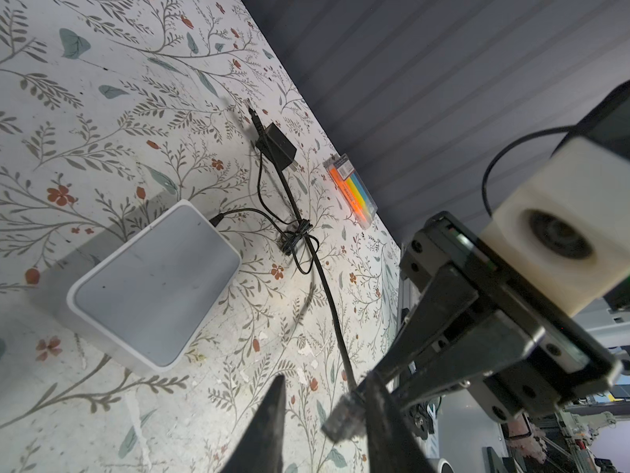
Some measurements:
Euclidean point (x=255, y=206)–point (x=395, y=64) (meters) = 0.42
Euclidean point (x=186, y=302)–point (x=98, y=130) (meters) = 0.14
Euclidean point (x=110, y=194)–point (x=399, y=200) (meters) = 0.57
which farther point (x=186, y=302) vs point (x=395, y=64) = point (x=395, y=64)
